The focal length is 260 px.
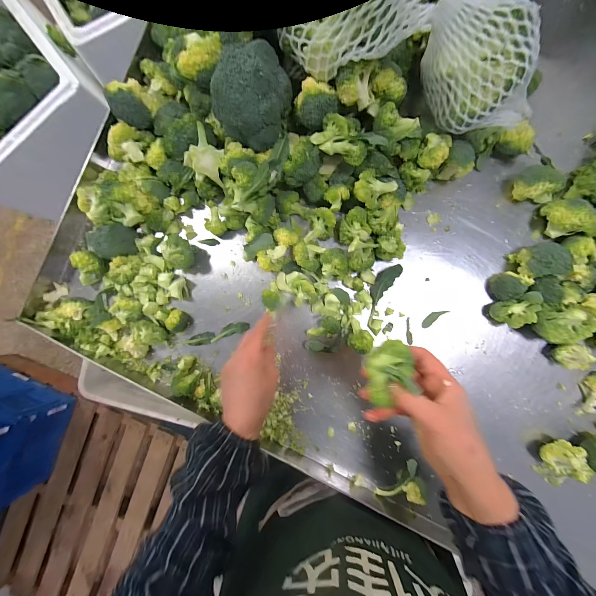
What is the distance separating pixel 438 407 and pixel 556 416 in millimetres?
338

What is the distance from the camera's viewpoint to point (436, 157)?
0.365 metres

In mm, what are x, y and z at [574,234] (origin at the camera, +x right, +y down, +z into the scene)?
(417, -96, 391)

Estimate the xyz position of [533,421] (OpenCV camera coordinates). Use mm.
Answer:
(369, 194, 407)

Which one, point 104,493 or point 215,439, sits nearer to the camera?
point 215,439

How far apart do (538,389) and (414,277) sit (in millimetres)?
257

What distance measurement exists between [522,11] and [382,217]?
244 millimetres

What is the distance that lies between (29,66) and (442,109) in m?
1.044

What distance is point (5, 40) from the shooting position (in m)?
0.722

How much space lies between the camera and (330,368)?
0.430 metres

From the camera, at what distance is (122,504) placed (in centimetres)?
119.0

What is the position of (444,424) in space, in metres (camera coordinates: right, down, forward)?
(0.128, 0.111, 0.227)

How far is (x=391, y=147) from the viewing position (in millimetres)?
364

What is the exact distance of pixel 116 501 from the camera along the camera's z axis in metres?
1.191

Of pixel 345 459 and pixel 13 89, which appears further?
pixel 13 89

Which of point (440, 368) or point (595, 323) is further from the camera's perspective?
point (595, 323)

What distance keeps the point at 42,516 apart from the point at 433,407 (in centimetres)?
190.0

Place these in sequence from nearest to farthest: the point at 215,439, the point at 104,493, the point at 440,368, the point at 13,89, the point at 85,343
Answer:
the point at 440,368 → the point at 215,439 → the point at 85,343 → the point at 13,89 → the point at 104,493

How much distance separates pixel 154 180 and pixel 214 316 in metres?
0.243

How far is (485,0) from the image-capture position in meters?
0.279

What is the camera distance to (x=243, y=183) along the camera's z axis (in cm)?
35.9

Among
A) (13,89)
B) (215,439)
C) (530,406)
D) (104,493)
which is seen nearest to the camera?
(215,439)

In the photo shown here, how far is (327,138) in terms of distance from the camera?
340 millimetres
